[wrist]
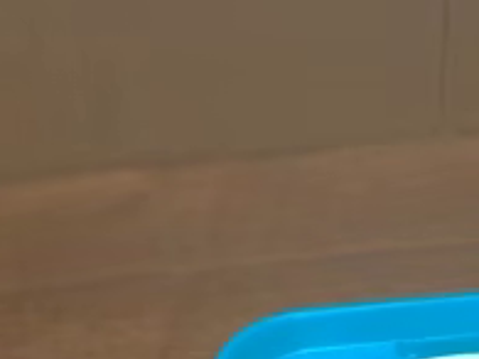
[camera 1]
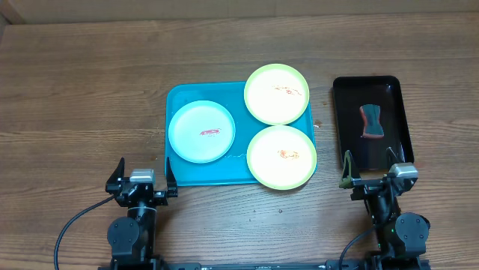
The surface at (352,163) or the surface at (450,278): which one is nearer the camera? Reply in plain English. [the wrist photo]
Of the surface at (352,163) and the surface at (450,278), the shallower in depth is the surface at (450,278).

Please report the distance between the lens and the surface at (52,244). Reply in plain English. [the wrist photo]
Along the camera's viewing axis, the surface at (52,244) is 0.515 m out.

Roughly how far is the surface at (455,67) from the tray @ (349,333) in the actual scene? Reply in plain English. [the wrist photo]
The estimated distance from the tray @ (349,333) to the surface at (455,67) is 0.291 m.

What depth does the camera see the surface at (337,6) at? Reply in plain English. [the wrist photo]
Measured from the camera, the surface at (337,6) is 0.592 m away.

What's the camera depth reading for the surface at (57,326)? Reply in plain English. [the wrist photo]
The picture puts the surface at (57,326) at a depth of 0.429 m.

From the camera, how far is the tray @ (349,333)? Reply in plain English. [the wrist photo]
Along the camera's viewing axis, the tray @ (349,333) is 0.389 m out.

